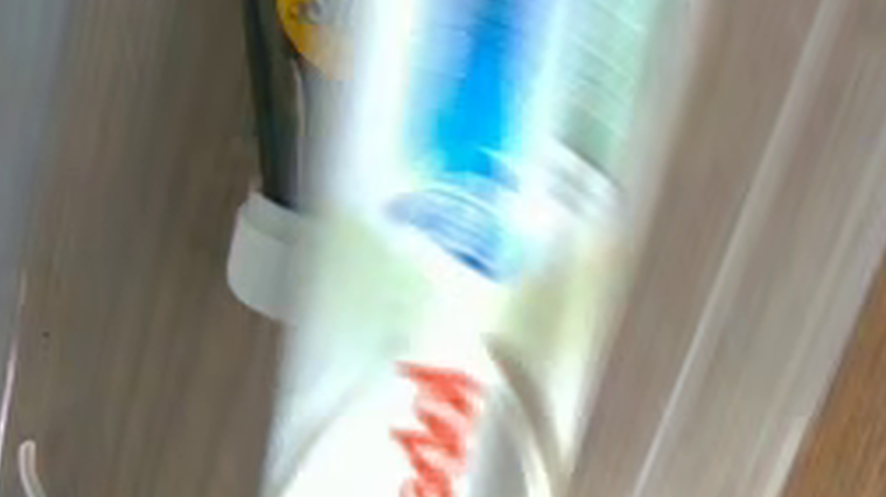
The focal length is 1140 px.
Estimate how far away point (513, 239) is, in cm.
18.1
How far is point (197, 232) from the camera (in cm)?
23.9
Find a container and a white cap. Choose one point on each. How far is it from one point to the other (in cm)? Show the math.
Container: at (1, 355), depth: about 24.7 cm
White cap: at (264, 232), depth: about 20.4 cm
Difference in the image plane: about 6.8 cm
Depth difference = 24.7 - 20.4 = 4.3 cm
Straight-line distance = sqrt(difference in the image plane^2 + depth difference^2) = sqrt(6.8^2 + 4.3^2) = 8.0 cm
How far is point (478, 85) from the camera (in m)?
0.172
